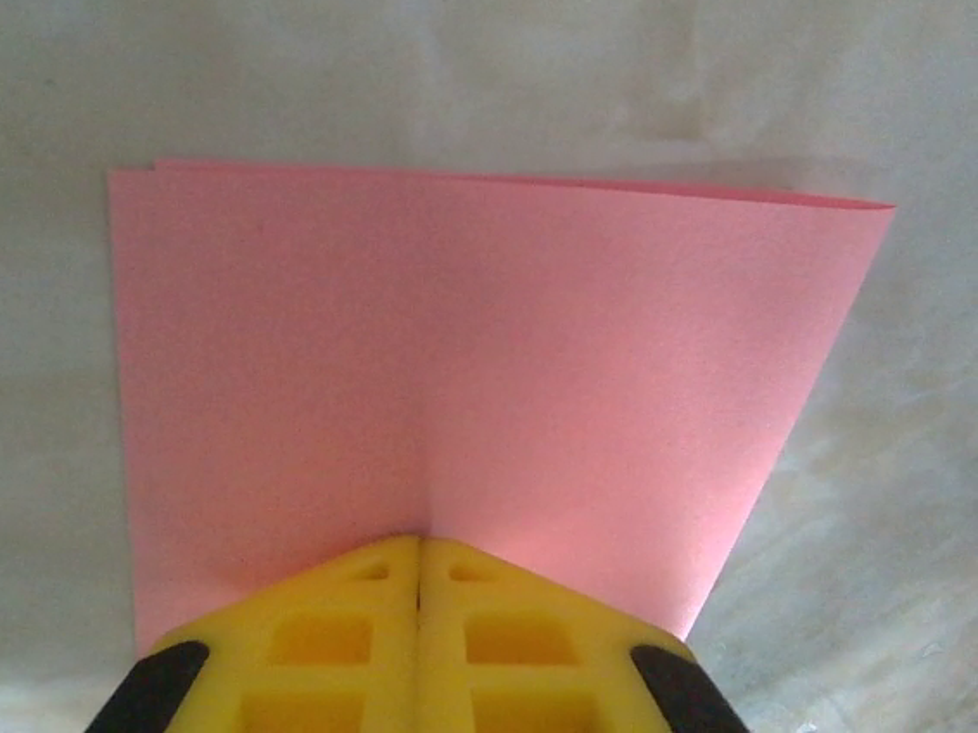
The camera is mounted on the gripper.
<question>What is the current distance between the fingertips and the pink paper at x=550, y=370? Round it. Write numbers in words.</question>
<answer>three centimetres</answer>
